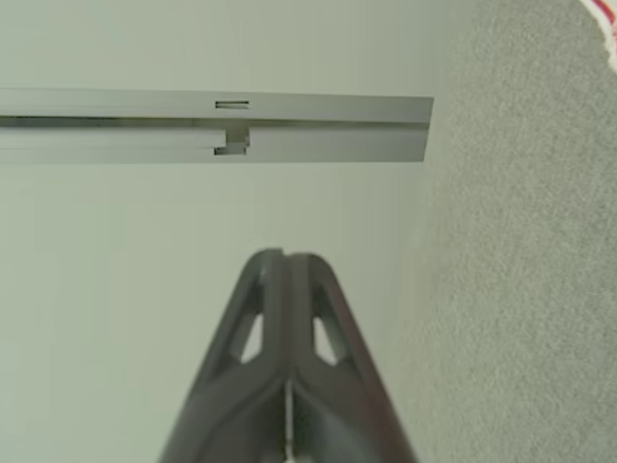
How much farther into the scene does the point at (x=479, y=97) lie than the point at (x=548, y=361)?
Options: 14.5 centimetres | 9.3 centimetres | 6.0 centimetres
6.0 centimetres
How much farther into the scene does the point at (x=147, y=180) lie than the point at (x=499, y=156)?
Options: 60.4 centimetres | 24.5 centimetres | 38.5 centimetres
38.5 centimetres
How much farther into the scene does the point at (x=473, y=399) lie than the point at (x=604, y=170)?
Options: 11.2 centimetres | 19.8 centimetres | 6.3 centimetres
11.2 centimetres
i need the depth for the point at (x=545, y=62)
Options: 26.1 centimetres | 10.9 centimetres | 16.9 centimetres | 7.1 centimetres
26.1 centimetres
